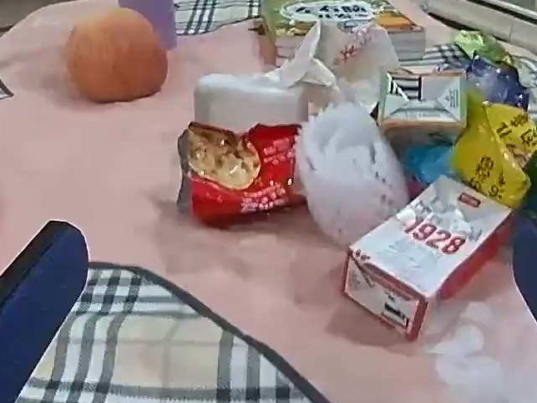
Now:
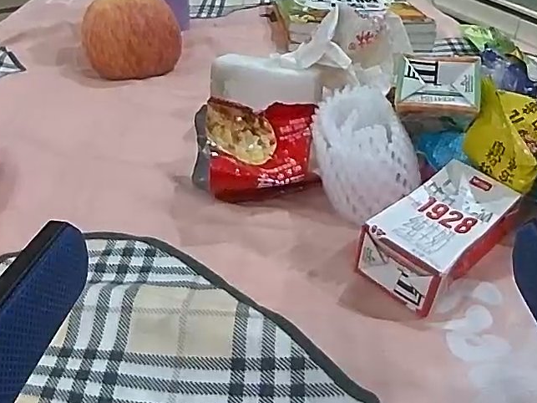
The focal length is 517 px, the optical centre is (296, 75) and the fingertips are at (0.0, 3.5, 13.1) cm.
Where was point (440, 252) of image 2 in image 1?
[427, 274]
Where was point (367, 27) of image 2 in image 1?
[351, 41]
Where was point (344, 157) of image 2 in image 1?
[327, 180]
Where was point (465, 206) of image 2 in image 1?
[453, 225]
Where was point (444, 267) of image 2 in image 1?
[431, 291]
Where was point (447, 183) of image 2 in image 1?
[434, 201]
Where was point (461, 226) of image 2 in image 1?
[449, 246]
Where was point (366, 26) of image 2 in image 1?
[349, 40]
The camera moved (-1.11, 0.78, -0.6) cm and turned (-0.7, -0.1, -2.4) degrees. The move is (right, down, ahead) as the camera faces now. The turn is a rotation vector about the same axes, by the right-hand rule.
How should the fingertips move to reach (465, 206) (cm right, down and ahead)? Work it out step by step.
Match in image 1: (453, 225)
Lens distortion: large, but it mostly cancels out here
With the camera's turn undone = (453, 225) rotated by (0.7, 0.1, 2.4) degrees = (447, 225)
Disparity in y = 225 − 206 = 19 px
Pixels from centre = 225 − 75 = 150 px
Depth = (focal length × move down − pixels from centre × move ahead) / disparity = (517 × 0.78 − 150 × (-0.6)) / 19 = (403.26 − (-90)) / 19 = 493.26 / 19 = 26.0 cm
Right of the camera ≈ 9.0 cm
Down from the camera ≈ 7.0 cm
Offset = (right, down, depth) − fingertips = (9.0, 7.0, 26.0) − (0.0, 3.5, 13.1) = (9.0, 3.5, 12.9) cm
Would the fingertips close on that exact spot? no
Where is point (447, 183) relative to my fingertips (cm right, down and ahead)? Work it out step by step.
Match in image 1: (434, 201)
Lens distortion: small
With the camera's turn undone = (434, 201) rotated by (0.7, 0.1, 2.4) degrees = (429, 200)
Disparity in x = 429 − 447 = -18 px
Pixels from centre = 429 − 296 = 133 px
Depth = (focal length × move right − pixels from centre × move ahead) / disparity = (517 × (-1.11) − 133 × (-0.6)) / (-18) = (-573.87 − (-79.8)) / (-18) = -494.07 / (-18) = 27.4 cm
Right of the camera ≈ 8.4 cm
Down from the camera ≈ 6.0 cm
Offset = (right, down, depth) − fingertips = (8.4, 6.0, 27.4) − (0.0, 3.5, 13.1) = (8.4, 2.5, 14.3) cm
Would the fingertips close on that exact spot? no
